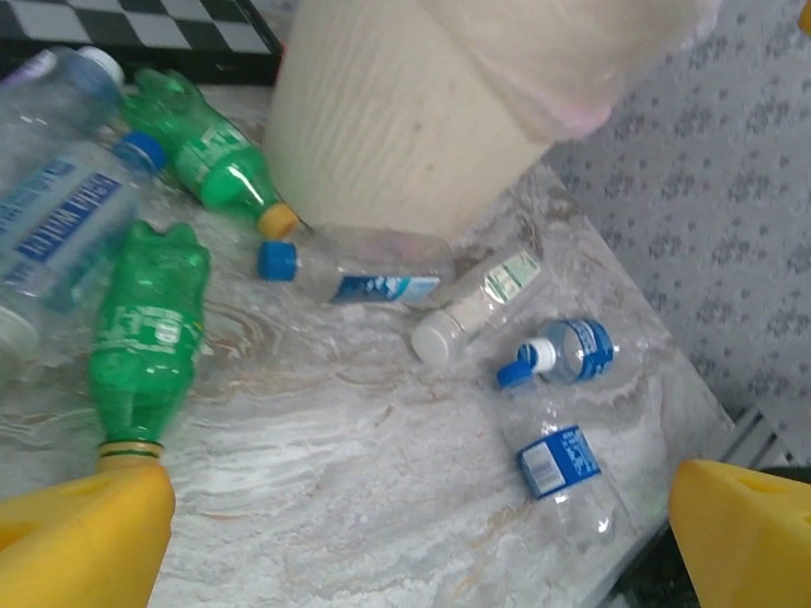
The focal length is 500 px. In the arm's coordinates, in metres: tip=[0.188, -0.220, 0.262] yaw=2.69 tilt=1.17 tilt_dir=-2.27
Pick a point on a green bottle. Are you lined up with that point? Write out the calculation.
Green bottle: at (150, 316)
Spot straight below the gripper: below the picture
Error right in the picture ≈ -0.068 m
Error up in the picture ≈ 0.134 m
Picture right, in the arm's axes = (cos(yaw), sin(yaw)) = (cos(2.69), sin(2.69)) = (-0.900, 0.436)
Picture up, in the arm's axes = (-sin(yaw), cos(yaw)) = (-0.436, -0.900)
Move = error right × picture right + error up × picture up = -0.068 × (-0.900, 0.436) + 0.134 × (-0.436, -0.900) = (0.003, -0.150) m
Goal = tip + move = (0.188, -0.220) + (0.003, -0.150) = (0.191, -0.370) m
Length of the move = √(0.003² + (-0.150)²) = 0.150 m
Lined up (within 0.02 m)? 0.150 ≥ 0.02, so no
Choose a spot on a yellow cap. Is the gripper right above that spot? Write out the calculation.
Yellow cap: at (276, 222)
Spot straight below the gripper: below the picture
Error right in the picture ≈ -0.011 m
Error up in the picture ≈ 0.255 m
Picture right, in the arm's axes = (cos(yaw), sin(yaw)) = (cos(2.69), sin(2.69)) = (-0.900, 0.436)
Picture up, in the arm's axes = (-sin(yaw), cos(yaw)) = (-0.436, -0.900)
Move = error right × picture right + error up × picture up = -0.011 × (-0.900, 0.436) + 0.255 × (-0.436, -0.900) = (-0.101, -0.234) m
Goal = tip + move = (0.188, -0.220) + (-0.101, -0.234) = (0.087, -0.454) m
Length of the move = √((-0.101)² + (-0.234)²) = 0.255 m
Lined up (within 0.02 m)? 0.255 ≥ 0.02, so no
